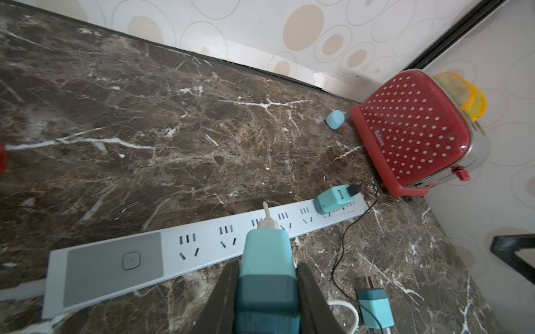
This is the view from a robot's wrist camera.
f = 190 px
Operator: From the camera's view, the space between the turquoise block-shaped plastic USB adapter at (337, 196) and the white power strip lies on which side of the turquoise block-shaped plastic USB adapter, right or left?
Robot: left
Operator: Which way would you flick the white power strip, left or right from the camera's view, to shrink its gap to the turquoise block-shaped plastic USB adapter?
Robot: right
